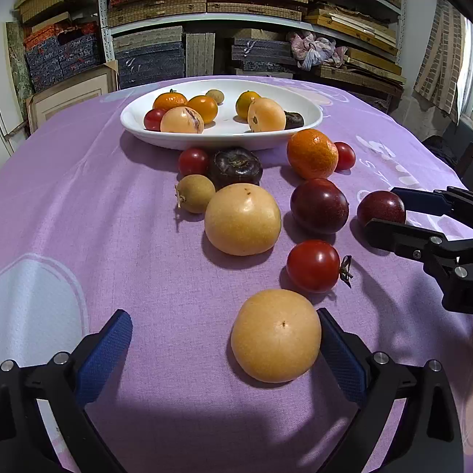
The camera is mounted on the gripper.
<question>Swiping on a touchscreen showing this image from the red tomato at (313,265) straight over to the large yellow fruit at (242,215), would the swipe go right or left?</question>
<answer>left</answer>
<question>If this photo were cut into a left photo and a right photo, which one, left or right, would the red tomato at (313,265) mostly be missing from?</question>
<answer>left</answer>
